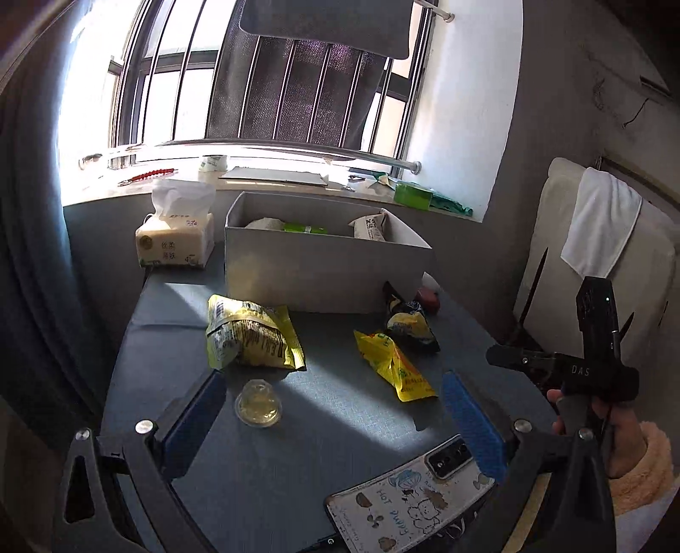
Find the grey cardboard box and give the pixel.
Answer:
[327,272]

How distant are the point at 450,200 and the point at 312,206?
49.5cm

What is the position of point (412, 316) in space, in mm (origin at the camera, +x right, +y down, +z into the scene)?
(99, 27, 325)

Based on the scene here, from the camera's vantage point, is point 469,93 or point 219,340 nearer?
point 219,340

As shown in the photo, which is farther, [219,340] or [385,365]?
[385,365]

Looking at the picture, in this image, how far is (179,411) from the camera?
0.232ft

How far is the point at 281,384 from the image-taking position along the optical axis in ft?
0.863

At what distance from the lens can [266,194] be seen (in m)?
0.458

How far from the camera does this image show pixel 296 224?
49.0cm

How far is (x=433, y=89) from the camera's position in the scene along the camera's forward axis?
817mm

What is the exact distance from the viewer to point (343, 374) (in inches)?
11.53

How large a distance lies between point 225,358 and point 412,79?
4.113 feet

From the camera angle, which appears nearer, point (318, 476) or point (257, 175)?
point (318, 476)

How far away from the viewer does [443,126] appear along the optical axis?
82.1 cm

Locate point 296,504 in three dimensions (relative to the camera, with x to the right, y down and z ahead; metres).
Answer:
(-0.031, 0.168, 0.159)

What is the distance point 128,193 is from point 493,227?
103.1cm

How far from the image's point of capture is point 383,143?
988 mm

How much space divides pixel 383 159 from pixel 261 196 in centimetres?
70.2
